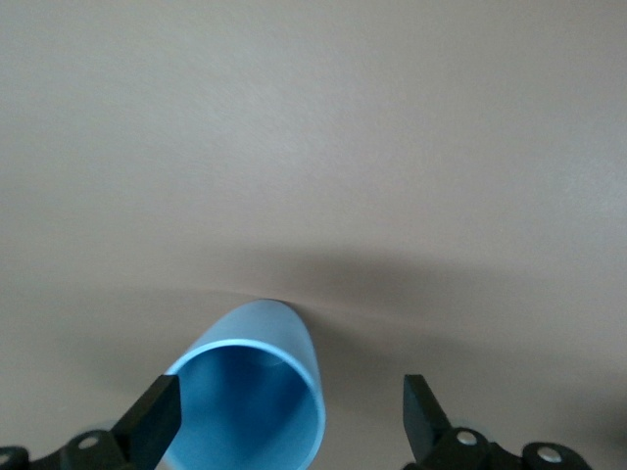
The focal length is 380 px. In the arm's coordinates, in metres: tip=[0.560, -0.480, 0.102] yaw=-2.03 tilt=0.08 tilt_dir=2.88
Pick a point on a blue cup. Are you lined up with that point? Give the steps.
Blue cup: pixel (250, 392)
Going straight down, the gripper lands at: (294, 362)
Offset right in the image ≈ -0.034 m
Offset up in the image ≈ -0.053 m
Image right, in the arm's axes = (cos(yaw), sin(yaw)) = (cos(-2.03), sin(-2.03)) = (-0.443, -0.896)
Image up, in the arm's axes = (-sin(yaw), cos(yaw)) = (0.896, -0.443)
Move = offset right · image right + offset up · image up = -0.034 · (-0.443, -0.896) + (-0.053) · (0.896, -0.443) = (-0.032, 0.054) m
New position = tip + move = (0.560, -0.480) + (-0.032, 0.054) = (0.528, -0.426) m
Length of the move = √((-0.032)² + 0.054²) = 0.063 m
Lined up (within 0.02 m)? 0.063 ≥ 0.02, so no
